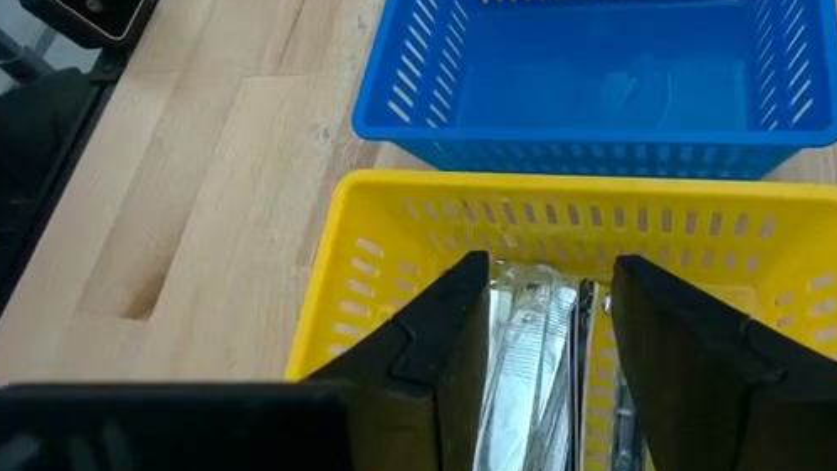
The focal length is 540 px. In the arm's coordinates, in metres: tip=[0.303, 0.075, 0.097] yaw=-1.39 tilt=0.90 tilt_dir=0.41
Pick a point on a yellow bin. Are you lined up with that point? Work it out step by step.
Yellow bin: pixel (763, 241)
Spot straight below the gripper: (597, 357)
Error right in the picture ≈ 0.055 m
Error up in the picture ≈ 0.027 m
Picture right, in the arm's axes = (cos(yaw), sin(yaw)) = (cos(-1.39), sin(-1.39)) = (0.180, -0.984)
Picture up, in the arm's axes = (-sin(yaw), cos(yaw)) = (0.984, 0.180)
Move = error right × picture right + error up × picture up = 0.055 × (0.180, -0.984) + 0.027 × (0.984, 0.180) = (0.036, -0.049) m
Goal = tip + move = (0.303, 0.075) + (0.036, -0.049) = (0.339, 0.026) m
Distance to move = √(0.036² + (-0.049)²) = 0.061 m
Lined up (within 0.02 m)? 0.061 ≥ 0.02, so no
